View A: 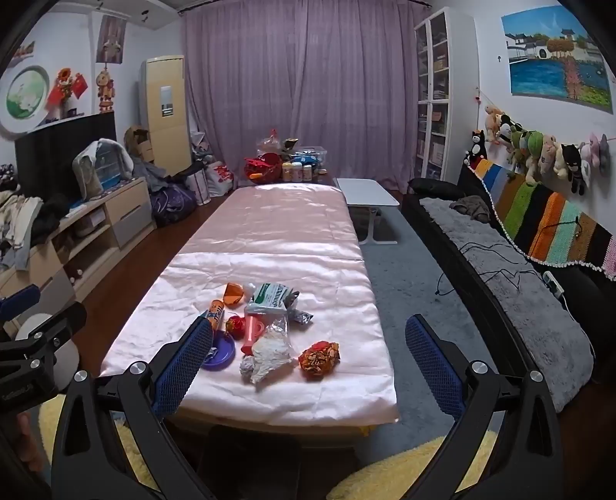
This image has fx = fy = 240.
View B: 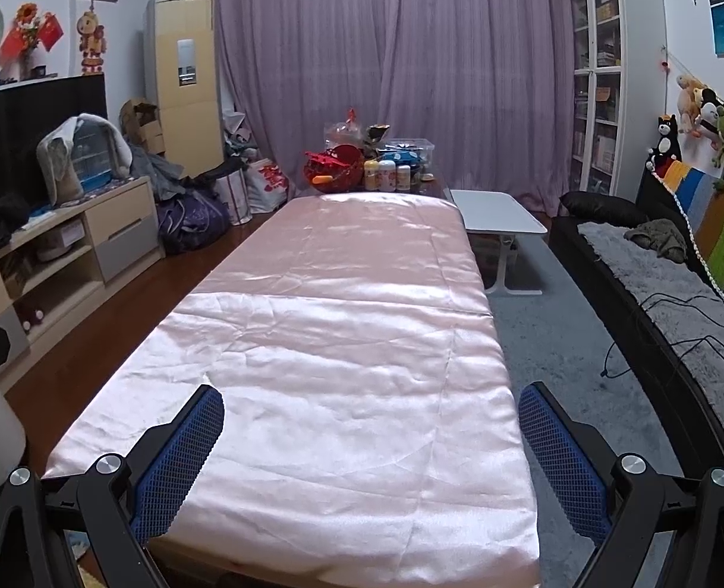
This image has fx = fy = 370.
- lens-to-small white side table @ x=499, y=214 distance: 4.6 feet
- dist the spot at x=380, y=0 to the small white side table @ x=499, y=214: 5.7 feet
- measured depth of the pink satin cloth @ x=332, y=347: 1.6 feet
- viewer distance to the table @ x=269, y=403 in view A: 0.9 feet
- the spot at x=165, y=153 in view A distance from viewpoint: 6.1 feet
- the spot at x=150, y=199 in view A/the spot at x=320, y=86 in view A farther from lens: the spot at x=320, y=86 in view A
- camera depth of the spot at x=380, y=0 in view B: 6.0 feet
